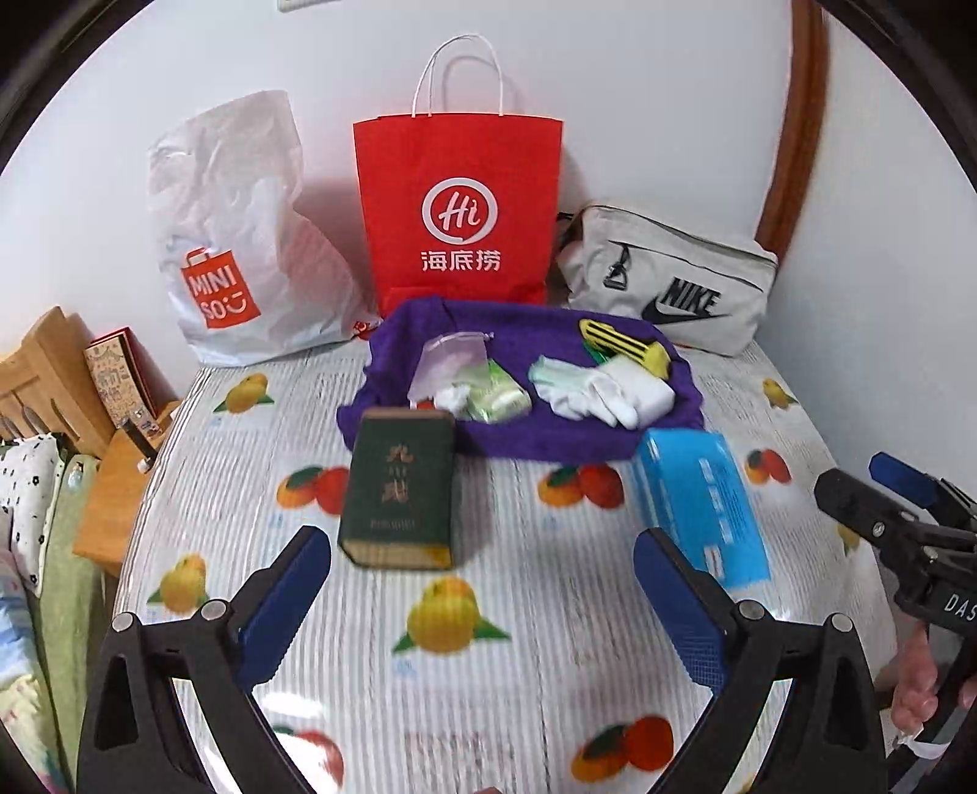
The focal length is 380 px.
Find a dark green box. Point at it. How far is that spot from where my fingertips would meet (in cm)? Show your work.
Where the fingertips would meet: at (481, 522), depth ≈ 13.1 cm
Dark green box: at (400, 489), depth ≈ 25.6 cm
Forward = object depth - fingertip depth = 25.6 - 13.1 = 12.5 cm
Right of the fingertips ≈ -5.7 cm
Down from the fingertips ≈ 1.1 cm
Straight-line distance = √(forward² + right² + down²) = √(12.5² + (-5.7)² + 1.1²) = 13.8 cm
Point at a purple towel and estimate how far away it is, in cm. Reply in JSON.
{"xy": [550, 437], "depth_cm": 33.1}
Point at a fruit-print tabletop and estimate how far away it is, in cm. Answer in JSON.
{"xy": [519, 684], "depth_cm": 22.1}
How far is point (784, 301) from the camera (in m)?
0.539
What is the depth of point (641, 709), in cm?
20.3
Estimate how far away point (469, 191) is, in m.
0.356
